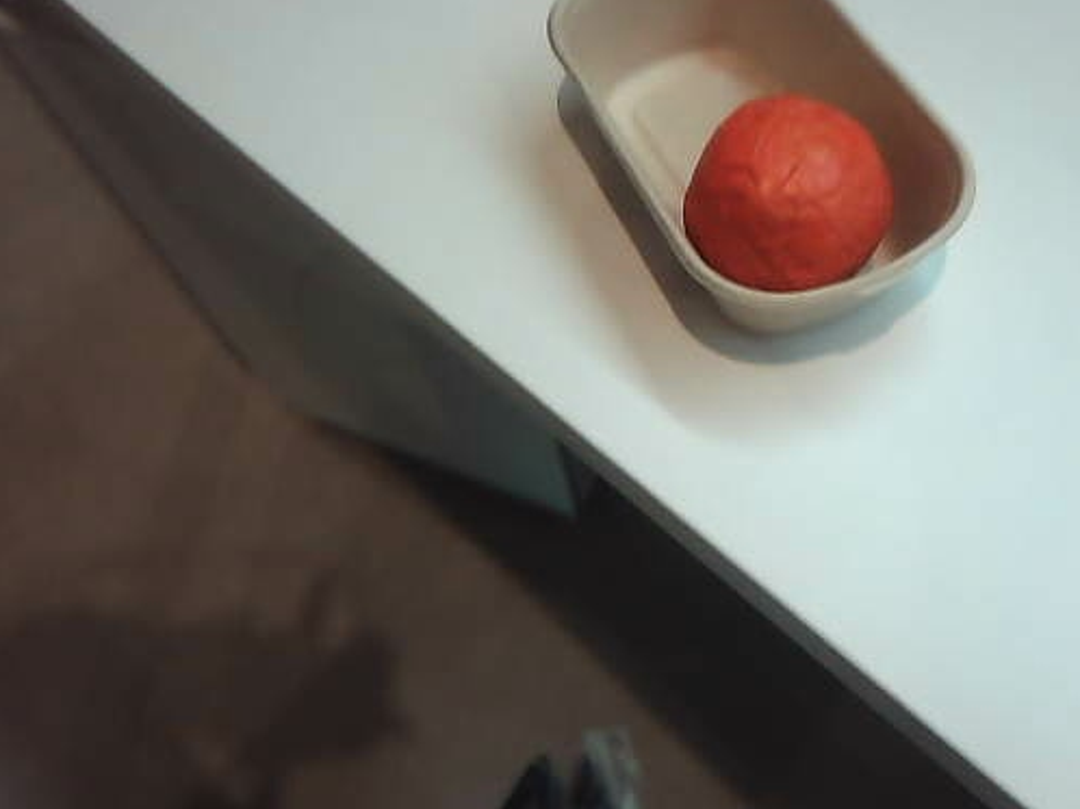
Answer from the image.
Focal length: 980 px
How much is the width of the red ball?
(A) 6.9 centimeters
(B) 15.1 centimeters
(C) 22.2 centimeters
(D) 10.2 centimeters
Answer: A
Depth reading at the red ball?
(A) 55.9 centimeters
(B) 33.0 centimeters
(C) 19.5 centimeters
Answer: B
